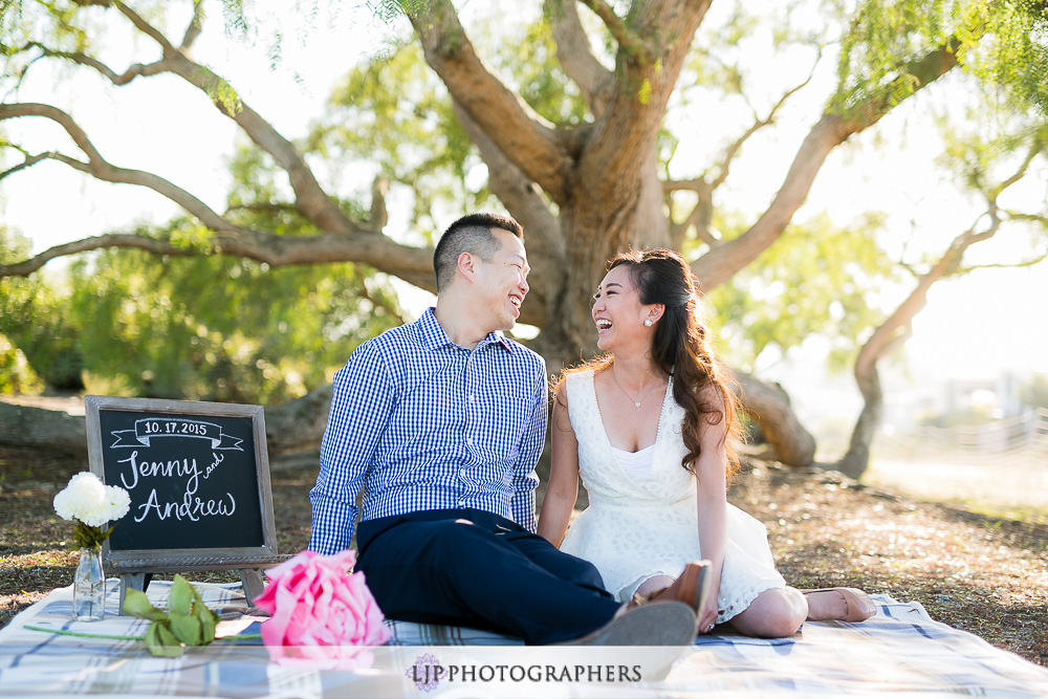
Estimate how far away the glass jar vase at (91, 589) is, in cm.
293.6
